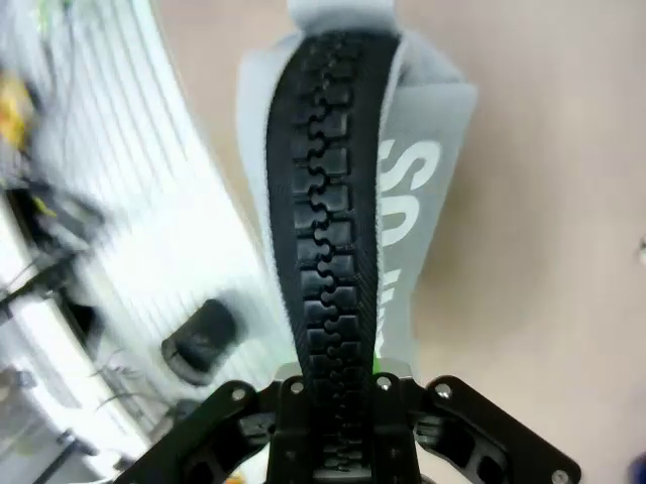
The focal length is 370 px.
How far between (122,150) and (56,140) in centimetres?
17.0

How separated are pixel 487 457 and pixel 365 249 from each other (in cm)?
6.8

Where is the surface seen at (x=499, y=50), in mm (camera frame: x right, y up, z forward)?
(97, 110, 166)

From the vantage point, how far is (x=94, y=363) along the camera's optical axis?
576 millimetres

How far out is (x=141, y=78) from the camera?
0.393 m

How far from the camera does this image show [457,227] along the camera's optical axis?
0.219 meters

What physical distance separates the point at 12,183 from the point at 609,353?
86.0 cm

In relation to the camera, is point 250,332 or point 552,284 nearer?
point 552,284

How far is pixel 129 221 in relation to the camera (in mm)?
499

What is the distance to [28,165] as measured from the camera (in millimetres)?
504

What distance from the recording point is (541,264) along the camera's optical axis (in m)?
0.210

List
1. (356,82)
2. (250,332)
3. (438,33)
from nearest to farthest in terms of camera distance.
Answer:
(356,82)
(438,33)
(250,332)

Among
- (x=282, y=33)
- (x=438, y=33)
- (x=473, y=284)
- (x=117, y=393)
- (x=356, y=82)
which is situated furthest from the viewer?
(x=117, y=393)

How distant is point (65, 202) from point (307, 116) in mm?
609

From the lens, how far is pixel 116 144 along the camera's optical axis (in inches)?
17.57

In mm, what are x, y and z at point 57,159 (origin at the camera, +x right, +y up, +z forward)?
(-448, 151, 493)

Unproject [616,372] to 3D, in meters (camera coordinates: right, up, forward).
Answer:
(0.239, -0.100, 0.219)

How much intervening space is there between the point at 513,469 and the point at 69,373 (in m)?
0.772

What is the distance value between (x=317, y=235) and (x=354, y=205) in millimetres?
11

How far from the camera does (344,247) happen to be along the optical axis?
81mm

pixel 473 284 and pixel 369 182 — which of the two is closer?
pixel 369 182

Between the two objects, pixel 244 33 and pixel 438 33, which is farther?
pixel 244 33

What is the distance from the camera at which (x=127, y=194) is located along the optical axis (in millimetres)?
478
